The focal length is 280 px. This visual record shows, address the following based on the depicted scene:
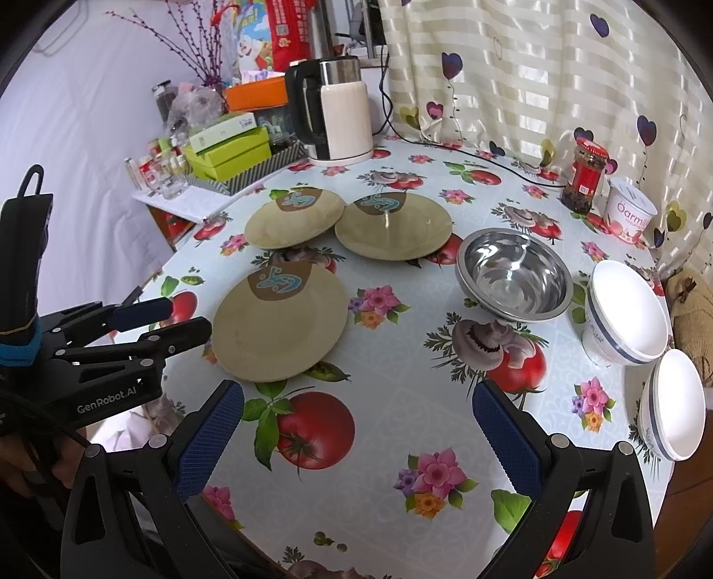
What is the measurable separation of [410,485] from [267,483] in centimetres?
11.1

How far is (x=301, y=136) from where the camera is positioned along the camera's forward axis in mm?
426

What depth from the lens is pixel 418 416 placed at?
0.661ft

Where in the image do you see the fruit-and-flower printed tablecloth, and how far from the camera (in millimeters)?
(379, 446), 190 millimeters

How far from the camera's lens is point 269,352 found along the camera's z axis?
24.9 cm

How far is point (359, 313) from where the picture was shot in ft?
0.896

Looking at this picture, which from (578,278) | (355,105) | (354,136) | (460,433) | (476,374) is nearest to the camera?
(460,433)

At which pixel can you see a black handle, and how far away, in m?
(297,102), 0.372 m

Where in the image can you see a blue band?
(608,339)

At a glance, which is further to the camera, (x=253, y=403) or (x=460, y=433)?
(x=253, y=403)

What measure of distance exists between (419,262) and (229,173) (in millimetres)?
466

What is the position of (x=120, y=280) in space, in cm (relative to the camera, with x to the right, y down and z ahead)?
(-101.4, -9.5, 85.6)

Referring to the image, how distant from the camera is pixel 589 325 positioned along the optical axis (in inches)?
7.00

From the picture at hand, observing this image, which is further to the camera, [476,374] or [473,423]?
[476,374]

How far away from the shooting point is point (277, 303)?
289mm

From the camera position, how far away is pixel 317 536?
0.146 meters

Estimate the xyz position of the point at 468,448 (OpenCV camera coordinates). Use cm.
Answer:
(8.7, 11.3, 17.8)

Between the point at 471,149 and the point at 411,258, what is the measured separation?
1.480 ft

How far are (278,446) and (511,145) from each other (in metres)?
0.680

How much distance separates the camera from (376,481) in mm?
172
